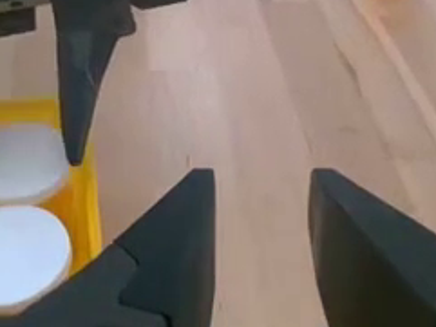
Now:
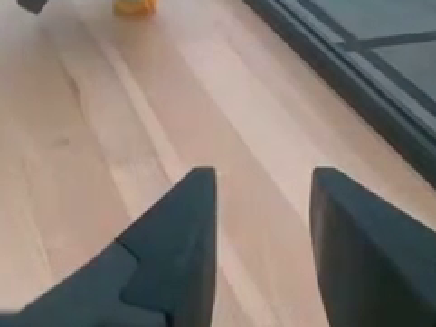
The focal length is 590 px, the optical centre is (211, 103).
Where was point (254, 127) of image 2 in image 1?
out of view
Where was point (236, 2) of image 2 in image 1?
out of view
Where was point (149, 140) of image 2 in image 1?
[430, 134]
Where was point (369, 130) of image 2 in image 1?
out of view
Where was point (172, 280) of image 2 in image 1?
on the gripper
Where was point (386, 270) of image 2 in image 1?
on the gripper
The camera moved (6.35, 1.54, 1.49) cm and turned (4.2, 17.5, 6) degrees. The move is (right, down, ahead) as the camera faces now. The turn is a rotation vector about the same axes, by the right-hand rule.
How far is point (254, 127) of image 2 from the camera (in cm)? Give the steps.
Same point in image 1: out of view, so can't triangulate
Depth ≈ 40.1 cm
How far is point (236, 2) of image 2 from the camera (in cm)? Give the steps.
Same point in image 1: out of view, so can't triangulate
Depth ≈ 55.9 cm
